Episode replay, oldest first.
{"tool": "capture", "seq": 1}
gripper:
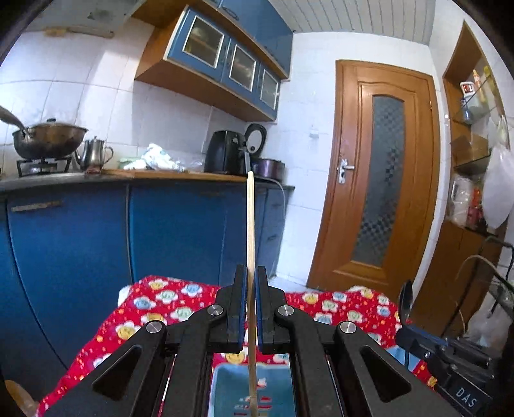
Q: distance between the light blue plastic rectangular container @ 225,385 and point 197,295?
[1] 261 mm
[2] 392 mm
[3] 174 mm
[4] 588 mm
1

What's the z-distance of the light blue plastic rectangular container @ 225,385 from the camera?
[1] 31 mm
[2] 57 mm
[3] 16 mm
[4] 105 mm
4

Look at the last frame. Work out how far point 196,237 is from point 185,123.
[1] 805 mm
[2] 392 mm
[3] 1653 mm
1

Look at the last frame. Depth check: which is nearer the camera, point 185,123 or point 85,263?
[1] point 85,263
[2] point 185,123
1

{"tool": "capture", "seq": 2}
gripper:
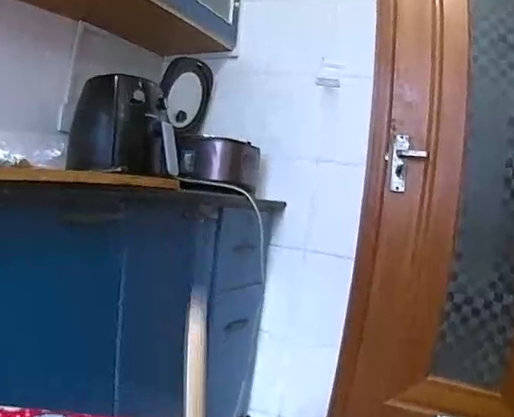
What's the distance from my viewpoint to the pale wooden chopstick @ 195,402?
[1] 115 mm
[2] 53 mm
1

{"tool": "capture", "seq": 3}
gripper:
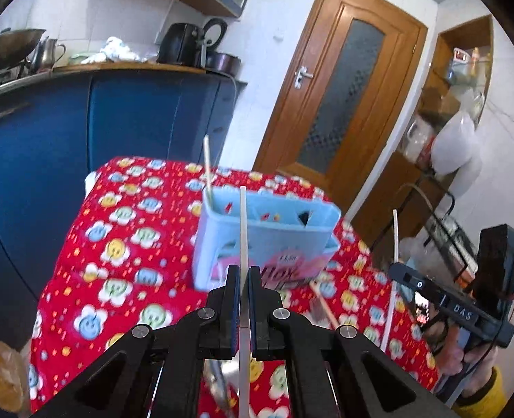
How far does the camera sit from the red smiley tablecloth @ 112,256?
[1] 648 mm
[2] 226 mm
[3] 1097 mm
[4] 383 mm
2

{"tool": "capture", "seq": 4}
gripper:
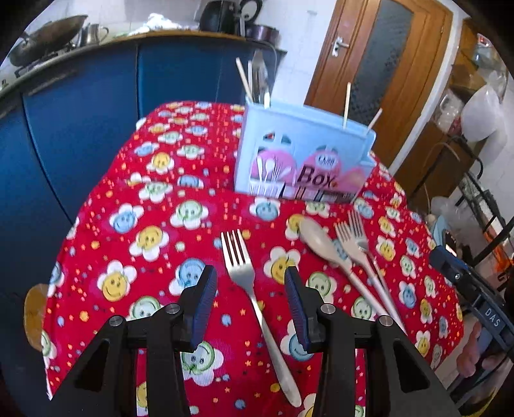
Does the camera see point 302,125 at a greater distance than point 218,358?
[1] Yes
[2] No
1

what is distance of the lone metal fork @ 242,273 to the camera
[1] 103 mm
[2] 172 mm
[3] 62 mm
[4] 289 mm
2

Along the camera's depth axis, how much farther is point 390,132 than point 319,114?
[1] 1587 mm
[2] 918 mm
2

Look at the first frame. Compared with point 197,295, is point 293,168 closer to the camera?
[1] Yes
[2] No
2

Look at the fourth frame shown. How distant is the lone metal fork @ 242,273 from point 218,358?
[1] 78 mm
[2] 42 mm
1

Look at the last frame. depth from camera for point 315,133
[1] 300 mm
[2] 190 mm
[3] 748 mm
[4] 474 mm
2

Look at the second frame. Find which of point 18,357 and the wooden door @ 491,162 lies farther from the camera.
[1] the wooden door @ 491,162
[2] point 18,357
1

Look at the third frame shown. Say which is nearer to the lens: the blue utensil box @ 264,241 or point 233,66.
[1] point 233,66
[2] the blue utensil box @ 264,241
2

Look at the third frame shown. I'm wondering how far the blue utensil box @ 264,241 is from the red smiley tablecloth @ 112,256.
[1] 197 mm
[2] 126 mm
1

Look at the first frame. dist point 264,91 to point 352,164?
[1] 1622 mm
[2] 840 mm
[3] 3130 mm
2

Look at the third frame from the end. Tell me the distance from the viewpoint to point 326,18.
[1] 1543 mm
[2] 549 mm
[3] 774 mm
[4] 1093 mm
1

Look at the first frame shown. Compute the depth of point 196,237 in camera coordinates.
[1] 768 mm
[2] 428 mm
1

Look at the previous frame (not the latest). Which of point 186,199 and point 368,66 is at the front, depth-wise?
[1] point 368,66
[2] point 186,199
2

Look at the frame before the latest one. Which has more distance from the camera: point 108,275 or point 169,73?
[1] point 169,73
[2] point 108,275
1

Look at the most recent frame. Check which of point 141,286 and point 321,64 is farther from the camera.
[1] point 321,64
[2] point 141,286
1

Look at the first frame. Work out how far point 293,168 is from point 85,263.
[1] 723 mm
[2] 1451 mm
2

